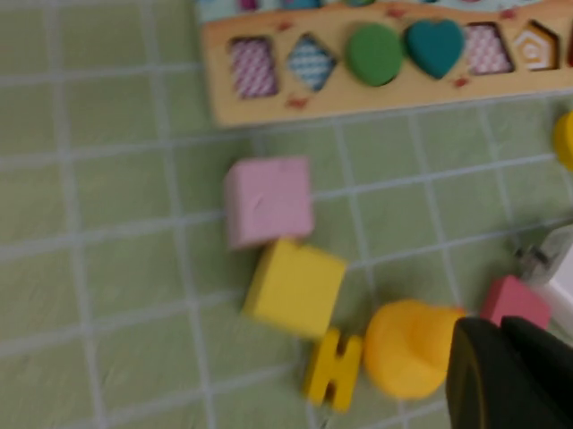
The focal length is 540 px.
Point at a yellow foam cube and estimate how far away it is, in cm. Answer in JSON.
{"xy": [297, 279], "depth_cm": 25.8}
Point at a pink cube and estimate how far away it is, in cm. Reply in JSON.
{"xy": [267, 189], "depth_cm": 26.5}
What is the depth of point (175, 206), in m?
0.290
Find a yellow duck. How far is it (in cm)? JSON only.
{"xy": [408, 332], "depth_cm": 27.5}
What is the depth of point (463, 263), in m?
0.326
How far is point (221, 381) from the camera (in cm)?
27.3
